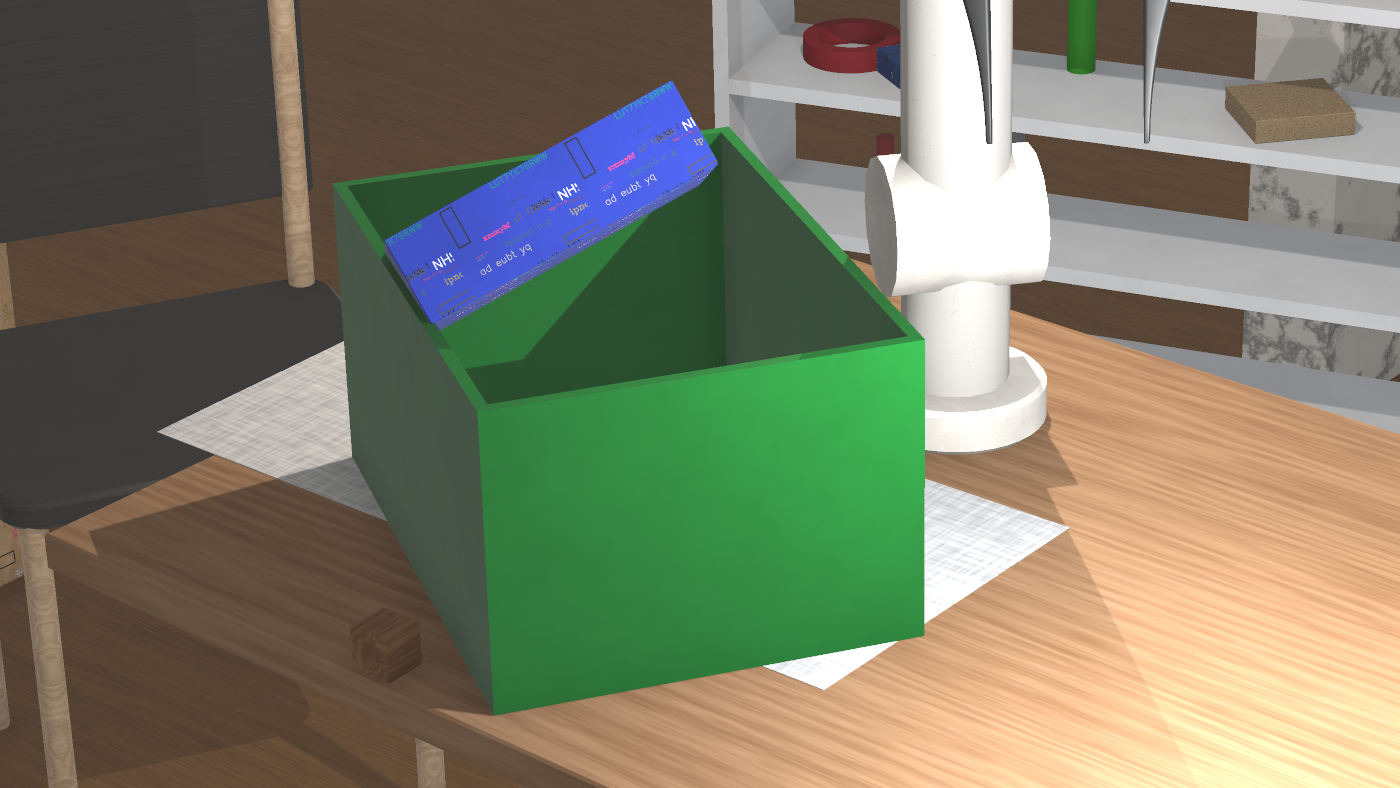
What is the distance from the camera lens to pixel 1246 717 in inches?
94.21

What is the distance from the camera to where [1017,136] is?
392.8 centimetres

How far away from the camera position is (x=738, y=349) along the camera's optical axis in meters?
2.781

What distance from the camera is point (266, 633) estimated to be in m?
2.523

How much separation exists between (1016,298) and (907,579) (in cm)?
257.9

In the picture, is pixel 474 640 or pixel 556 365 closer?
pixel 474 640

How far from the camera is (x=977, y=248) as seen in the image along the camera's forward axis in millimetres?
2684

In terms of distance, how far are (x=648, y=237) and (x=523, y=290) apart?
3.99 inches

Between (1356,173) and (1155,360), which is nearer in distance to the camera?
(1155,360)

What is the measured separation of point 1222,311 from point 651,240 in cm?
233.6

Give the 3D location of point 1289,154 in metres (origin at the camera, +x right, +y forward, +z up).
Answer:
(0.591, 3.720, 0.240)

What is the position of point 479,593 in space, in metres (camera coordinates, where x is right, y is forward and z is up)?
(-0.143, 2.400, -0.129)

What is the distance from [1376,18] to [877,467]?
137.6cm

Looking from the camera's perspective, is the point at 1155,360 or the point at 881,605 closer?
the point at 881,605

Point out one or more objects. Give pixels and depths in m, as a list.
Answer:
- box (551,206): 2.450 m

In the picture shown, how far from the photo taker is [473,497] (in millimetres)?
2371

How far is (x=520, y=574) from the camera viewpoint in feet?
7.803

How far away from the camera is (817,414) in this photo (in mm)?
2399
